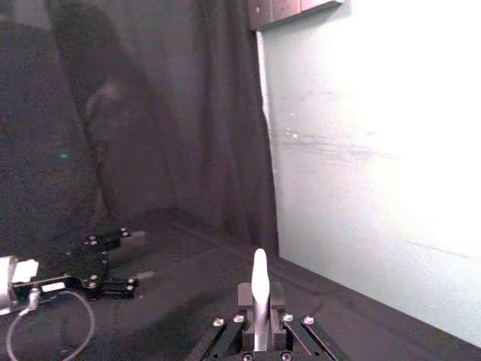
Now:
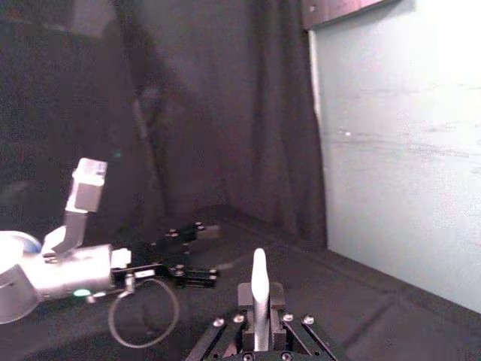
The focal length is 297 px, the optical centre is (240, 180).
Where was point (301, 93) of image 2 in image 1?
[249, 94]
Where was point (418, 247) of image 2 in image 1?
[361, 247]
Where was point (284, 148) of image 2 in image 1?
[233, 149]
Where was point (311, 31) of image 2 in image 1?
[258, 32]
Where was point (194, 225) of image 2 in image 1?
[119, 231]
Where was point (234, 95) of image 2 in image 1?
[180, 94]
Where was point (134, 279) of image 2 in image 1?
[40, 294]
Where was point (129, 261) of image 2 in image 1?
[35, 274]
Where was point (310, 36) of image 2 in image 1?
[257, 37]
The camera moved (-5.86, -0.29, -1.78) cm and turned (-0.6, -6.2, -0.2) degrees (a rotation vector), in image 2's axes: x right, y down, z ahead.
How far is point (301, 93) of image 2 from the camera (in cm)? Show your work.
Match in image 1: (249, 94)
Lens distortion: small
Without the rotation = (249, 94) rotated by (0.6, 6.2, 0.2) degrees = (282, 90)
Disparity in x = 282 − 301 = -19 px
Pixels from centre = 282 − 240 = 42 px
Depth = (focal length × move right − pixels from centre × move ahead) / disparity = (297 × (-5.86) − 42 × (-1.78)) / (-19) = (-1740.42 − (-74.76)) / (-19) = -1665.66 / (-19) = 87.7 cm
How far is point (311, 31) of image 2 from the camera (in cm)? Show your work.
Match in image 1: (258, 32)
Lens distortion: small
Without the rotation = (258, 32) rotated by (0.6, 6.2, 0.2) degrees = (291, 26)
Disparity in x = 291 − 311 = -20 px
Pixels from centre = 291 − 240 = 51 px
Depth = (focal length × move right − pixels from centre × move ahead) / disparity = (297 × (-5.86) − 51 × (-1.78)) / (-20) = (-1740.42 − (-90.78)) / (-20) = -1649.64 / (-20) = 82.5 cm
